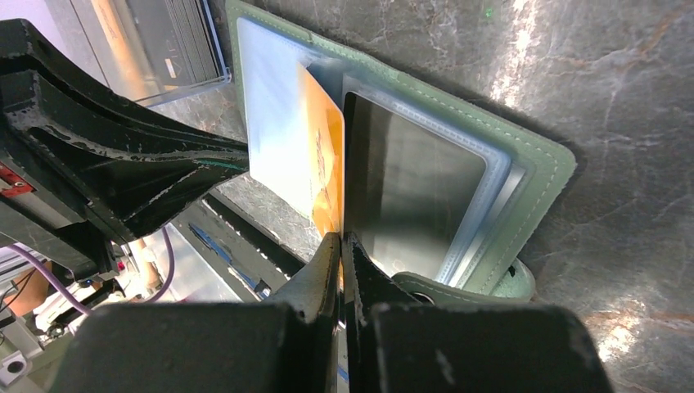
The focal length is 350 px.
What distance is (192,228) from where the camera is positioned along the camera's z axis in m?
0.42

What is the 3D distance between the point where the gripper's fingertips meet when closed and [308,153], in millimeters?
45

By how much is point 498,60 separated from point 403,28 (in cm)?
3.3

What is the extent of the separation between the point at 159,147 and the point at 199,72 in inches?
2.26

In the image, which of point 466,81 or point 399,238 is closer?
point 466,81

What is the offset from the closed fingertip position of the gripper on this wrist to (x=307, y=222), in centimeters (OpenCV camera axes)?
(-2.2, -0.2, 6.5)

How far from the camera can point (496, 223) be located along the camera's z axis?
4.60 inches

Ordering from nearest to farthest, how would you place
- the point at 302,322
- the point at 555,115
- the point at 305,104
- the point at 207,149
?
the point at 302,322 → the point at 555,115 → the point at 305,104 → the point at 207,149

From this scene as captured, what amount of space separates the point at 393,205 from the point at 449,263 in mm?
32

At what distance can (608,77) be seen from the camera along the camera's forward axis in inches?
3.10

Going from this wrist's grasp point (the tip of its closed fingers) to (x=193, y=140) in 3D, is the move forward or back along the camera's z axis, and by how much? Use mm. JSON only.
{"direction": "forward", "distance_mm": 34}

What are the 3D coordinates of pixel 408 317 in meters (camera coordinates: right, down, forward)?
(0.006, 0.011, 0.033)

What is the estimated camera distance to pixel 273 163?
0.20 metres

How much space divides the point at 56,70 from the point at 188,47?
7.0 cm

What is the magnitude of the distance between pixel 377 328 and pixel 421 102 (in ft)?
0.32

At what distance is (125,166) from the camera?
6.37 inches

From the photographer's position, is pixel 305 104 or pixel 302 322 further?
pixel 305 104

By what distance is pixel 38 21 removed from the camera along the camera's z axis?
58.2 centimetres

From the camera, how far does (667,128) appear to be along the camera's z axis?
0.246 feet

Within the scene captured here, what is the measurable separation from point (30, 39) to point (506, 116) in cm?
16.1

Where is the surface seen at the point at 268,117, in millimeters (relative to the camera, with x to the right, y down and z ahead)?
(-39, -41, 179)

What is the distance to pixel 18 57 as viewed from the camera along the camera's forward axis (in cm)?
11.9

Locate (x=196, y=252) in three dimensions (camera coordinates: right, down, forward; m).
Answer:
(-0.202, 0.074, 0.476)

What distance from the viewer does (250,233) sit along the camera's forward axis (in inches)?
12.07

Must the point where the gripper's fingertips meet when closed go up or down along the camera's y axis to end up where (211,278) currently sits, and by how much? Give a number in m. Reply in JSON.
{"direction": "down", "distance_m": 0.091}

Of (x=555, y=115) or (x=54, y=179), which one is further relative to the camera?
(x=54, y=179)

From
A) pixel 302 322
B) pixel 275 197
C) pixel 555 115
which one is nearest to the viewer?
pixel 302 322
